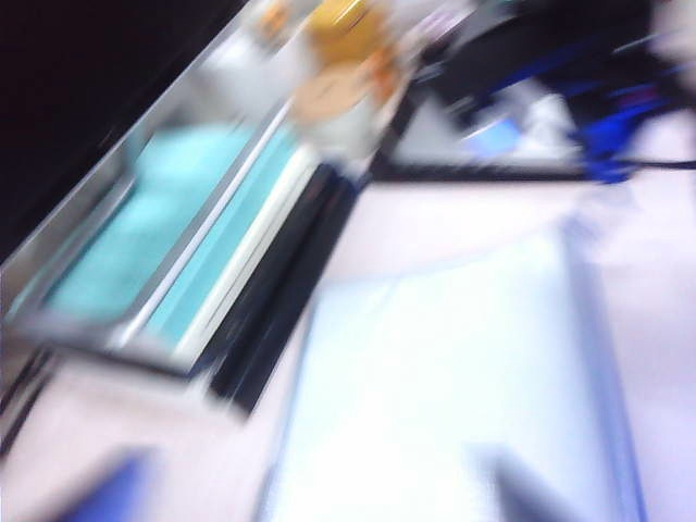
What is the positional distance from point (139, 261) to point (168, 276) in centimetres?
5.0

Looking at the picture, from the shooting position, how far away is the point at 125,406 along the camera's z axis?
1.462 feet

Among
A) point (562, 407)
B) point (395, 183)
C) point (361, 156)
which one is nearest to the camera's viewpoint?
point (562, 407)

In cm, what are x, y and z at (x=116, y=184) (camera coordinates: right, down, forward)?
(-24.1, -7.8, 49.7)

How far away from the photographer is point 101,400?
45.9 centimetres

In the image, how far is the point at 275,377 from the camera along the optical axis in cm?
41.3

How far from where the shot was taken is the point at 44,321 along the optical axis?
39.9 centimetres

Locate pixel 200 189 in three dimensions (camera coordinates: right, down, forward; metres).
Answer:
(-0.148, -0.068, 0.466)

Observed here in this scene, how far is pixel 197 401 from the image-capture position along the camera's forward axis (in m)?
0.39

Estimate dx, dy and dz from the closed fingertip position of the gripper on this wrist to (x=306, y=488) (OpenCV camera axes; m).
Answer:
(-0.026, 0.119, 0.248)

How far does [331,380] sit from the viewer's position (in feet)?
1.30

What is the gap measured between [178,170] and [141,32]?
132 millimetres

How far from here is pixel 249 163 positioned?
1.539 ft

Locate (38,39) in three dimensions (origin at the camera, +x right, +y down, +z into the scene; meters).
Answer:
(-0.216, -0.151, 0.335)

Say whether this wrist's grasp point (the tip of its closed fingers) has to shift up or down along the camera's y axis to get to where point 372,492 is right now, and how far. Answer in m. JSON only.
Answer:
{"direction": "down", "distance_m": 0.114}

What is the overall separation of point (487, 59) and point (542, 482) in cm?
24.6

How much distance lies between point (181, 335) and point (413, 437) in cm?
18.9

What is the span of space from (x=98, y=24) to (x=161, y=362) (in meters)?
0.27

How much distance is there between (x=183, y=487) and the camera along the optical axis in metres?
0.37

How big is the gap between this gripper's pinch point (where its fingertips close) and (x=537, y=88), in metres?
0.23

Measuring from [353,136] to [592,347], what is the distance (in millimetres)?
339

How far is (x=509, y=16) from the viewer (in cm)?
24.2

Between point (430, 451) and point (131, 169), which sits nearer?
point (430, 451)

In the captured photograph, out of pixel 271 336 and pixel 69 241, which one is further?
pixel 69 241

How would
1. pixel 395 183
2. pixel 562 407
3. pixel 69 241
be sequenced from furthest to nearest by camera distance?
pixel 395 183 > pixel 69 241 > pixel 562 407

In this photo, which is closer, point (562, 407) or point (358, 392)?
point (562, 407)

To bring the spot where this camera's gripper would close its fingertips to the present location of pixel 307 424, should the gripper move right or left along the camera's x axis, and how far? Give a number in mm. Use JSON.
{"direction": "left", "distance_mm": 29}
